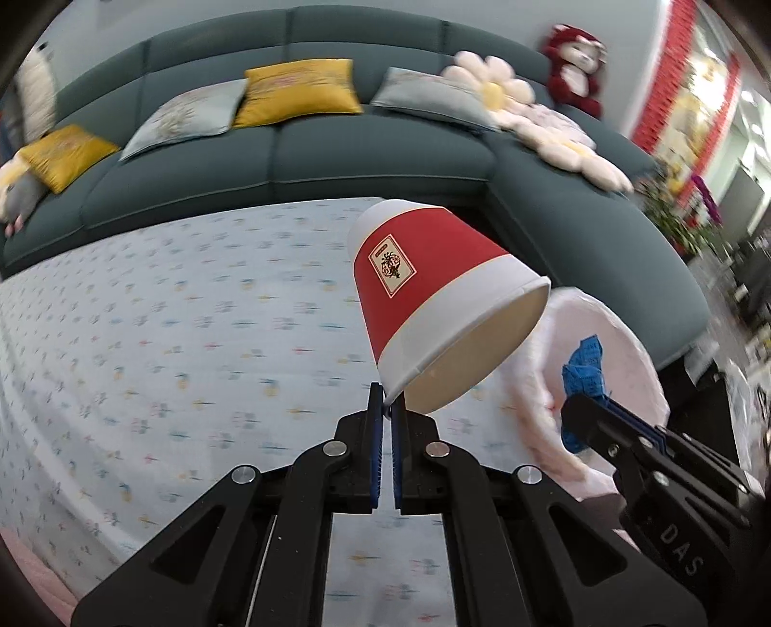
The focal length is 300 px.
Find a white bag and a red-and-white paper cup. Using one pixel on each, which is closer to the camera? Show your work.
White bag: at (574, 316), depth ≈ 36.0 cm
Red-and-white paper cup: at (448, 303), depth ≈ 9.1 cm
Compare the depths: 9.1 < 36.0
Answer: red-and-white paper cup
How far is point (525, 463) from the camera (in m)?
0.235
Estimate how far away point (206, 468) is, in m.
0.198
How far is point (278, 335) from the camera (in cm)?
29.2
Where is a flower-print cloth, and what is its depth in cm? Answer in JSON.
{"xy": [169, 356], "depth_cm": 25.6}
